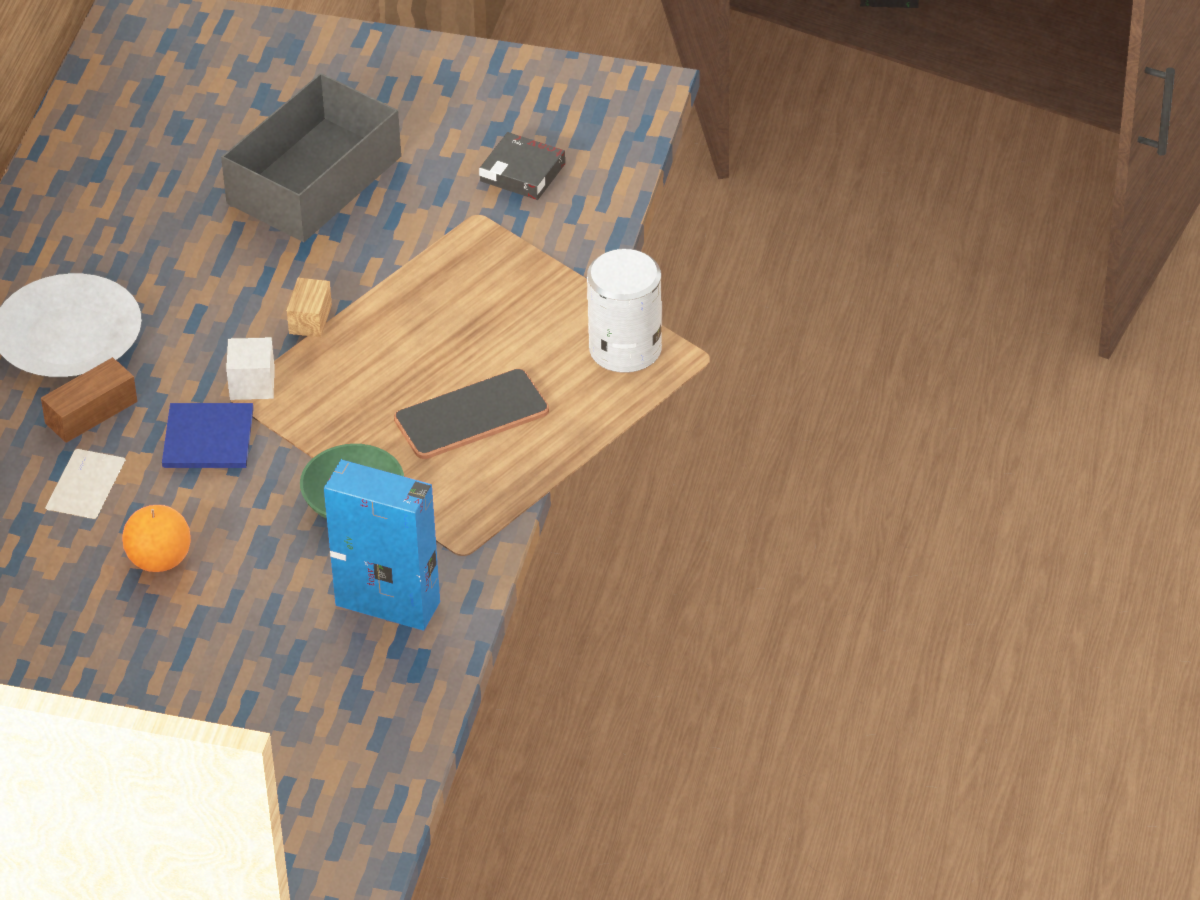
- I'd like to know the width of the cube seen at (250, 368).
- 0.05 m.
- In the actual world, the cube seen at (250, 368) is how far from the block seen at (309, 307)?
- 0.11 m.
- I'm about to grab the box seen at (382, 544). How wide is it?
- 0.10 m.
